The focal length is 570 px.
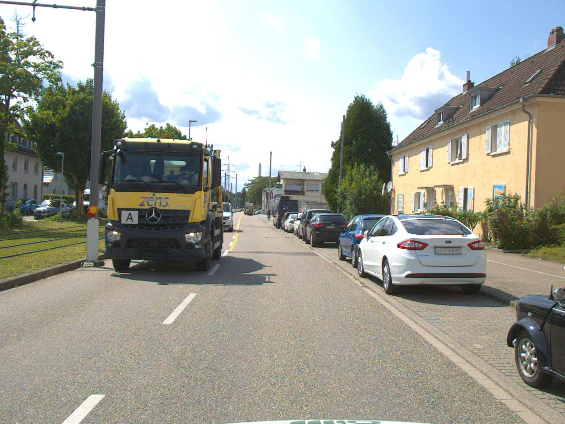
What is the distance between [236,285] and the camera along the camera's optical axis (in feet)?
38.8

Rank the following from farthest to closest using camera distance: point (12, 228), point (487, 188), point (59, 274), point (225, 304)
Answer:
point (12, 228), point (487, 188), point (59, 274), point (225, 304)

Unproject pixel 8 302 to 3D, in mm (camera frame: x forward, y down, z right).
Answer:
(9562, 1414, -4497)

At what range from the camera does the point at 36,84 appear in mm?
32621

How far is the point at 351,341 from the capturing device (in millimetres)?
6895

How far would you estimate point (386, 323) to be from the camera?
795 cm

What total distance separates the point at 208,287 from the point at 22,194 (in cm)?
6200

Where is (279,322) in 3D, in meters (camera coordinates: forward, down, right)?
(8.05, 1.48, -0.04)

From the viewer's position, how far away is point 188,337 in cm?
702

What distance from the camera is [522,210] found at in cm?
2480

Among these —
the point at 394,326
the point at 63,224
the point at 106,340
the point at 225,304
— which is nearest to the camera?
the point at 106,340

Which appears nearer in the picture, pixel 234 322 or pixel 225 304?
pixel 234 322

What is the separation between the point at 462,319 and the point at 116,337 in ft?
15.5

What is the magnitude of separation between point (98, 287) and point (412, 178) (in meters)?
33.2

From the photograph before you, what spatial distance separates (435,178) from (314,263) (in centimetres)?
2159

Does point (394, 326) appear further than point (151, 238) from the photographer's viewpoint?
No

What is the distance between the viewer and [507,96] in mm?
27829

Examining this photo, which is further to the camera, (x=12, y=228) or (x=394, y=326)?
(x=12, y=228)

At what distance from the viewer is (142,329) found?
292 inches

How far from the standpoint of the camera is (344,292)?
1105 centimetres

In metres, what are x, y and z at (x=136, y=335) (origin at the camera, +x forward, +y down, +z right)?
(7.04, 1.44, -1.78)

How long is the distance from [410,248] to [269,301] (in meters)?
2.67

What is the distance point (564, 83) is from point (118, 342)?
929 inches
